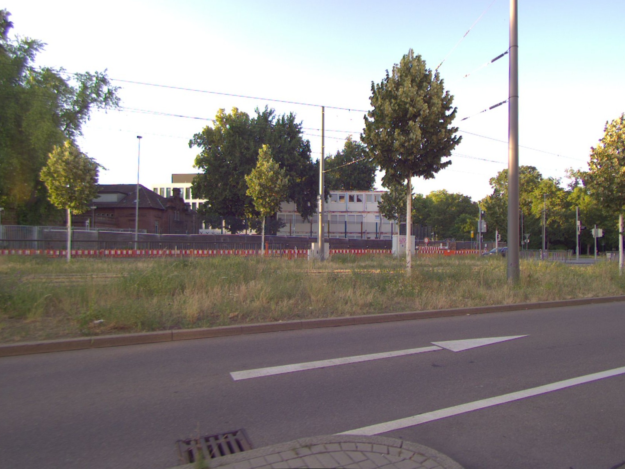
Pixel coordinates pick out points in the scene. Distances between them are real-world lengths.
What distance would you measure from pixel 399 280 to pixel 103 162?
141 feet

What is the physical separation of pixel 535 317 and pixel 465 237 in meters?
59.8

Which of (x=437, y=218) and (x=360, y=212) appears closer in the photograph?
(x=360, y=212)

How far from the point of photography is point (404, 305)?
305 inches

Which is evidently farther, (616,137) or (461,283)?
(616,137)

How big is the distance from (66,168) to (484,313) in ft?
62.3

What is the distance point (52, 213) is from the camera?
136 feet

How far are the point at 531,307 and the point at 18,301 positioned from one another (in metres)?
9.96

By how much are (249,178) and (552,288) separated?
1723cm

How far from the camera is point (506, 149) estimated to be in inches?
476

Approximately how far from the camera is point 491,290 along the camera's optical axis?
9.81 meters

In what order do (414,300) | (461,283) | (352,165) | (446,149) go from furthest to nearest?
(352,165)
(461,283)
(446,149)
(414,300)

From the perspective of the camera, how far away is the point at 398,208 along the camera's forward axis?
27.0m

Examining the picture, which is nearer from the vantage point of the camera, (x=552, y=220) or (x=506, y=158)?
(x=506, y=158)

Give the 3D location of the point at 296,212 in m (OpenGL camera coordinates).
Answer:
(-2.26, 2.96, -54.17)

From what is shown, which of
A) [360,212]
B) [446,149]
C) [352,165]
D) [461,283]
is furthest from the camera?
[352,165]

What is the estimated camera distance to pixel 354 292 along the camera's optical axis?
9330mm

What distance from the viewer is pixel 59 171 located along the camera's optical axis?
18.3 meters

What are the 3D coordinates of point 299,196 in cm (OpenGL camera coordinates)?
(-150, 420, -4398)

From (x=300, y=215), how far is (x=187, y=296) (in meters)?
46.7

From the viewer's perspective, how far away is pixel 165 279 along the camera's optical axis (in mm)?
9170

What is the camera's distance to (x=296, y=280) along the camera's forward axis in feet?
33.0

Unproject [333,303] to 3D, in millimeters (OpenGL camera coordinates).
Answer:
(394, -1260, -7317)
